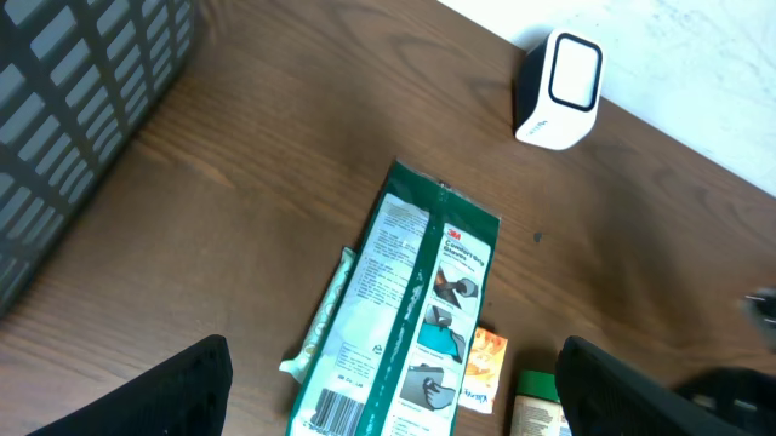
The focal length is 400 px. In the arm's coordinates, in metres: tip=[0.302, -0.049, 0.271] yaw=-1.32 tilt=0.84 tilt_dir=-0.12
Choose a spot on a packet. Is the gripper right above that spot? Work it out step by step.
Packet: at (295, 367)
Spot straight below the gripper: (268, 345)
Offset right in the image ≈ 0.023 m
Offset up in the image ≈ -0.017 m
Image right, in the arm's axes = (cos(yaw), sin(yaw)) = (cos(-1.32), sin(-1.32)) = (0.248, -0.969)
Image up, in the arm's axes = (-sin(yaw), cos(yaw)) = (0.969, 0.248)
Move = offset right · image right + offset up · image up = 0.023 · (0.248, -0.969) + (-0.017) · (0.969, 0.248) = (-0.011, -0.027) m
Goal = tip + move = (0.302, -0.049) + (-0.011, -0.027) = (0.291, -0.076) m
Distance to move = √((-0.011)² + (-0.027)²) = 0.029 m
Lined up (within 0.02 m)? 0.029 ≥ 0.02, so no
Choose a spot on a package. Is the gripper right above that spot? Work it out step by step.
Package: at (381, 388)
Spot straight below the gripper: (268, 345)
Offset right in the image ≈ 0.089 m
Offset up in the image ≈ -0.033 m
Image right, in the arm's axes = (cos(yaw), sin(yaw)) = (cos(-1.32), sin(-1.32)) = (0.248, -0.969)
Image up, in the arm's axes = (-sin(yaw), cos(yaw)) = (0.969, 0.248)
Move = offset right · image right + offset up · image up = 0.089 · (0.248, -0.969) + (-0.033) · (0.969, 0.248) = (-0.010, -0.094) m
Goal = tip + move = (0.302, -0.049) + (-0.010, -0.094) = (0.292, -0.143) m
Distance to move = √((-0.010)² + (-0.094)²) = 0.095 m
Lined up (within 0.02 m)? 0.095 ≥ 0.02, so no
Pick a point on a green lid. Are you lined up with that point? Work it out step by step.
Green lid: at (537, 382)
Spot straight below the gripper: (268, 345)
Offset right in the image ≈ 0.250 m
Offset up in the image ≈ -0.033 m
Image right, in the arm's axes = (cos(yaw), sin(yaw)) = (cos(-1.32), sin(-1.32)) = (0.248, -0.969)
Image up, in the arm's axes = (-sin(yaw), cos(yaw)) = (0.969, 0.248)
Move = offset right · image right + offset up · image up = 0.250 · (0.248, -0.969) + (-0.033) · (0.969, 0.248) = (0.030, -0.250) m
Goal = tip + move = (0.302, -0.049) + (0.030, -0.250) = (0.332, -0.299) m
Distance to move = √(0.030² + (-0.250)²) = 0.252 m
Lined up (within 0.02 m)? 0.252 ≥ 0.02, so no
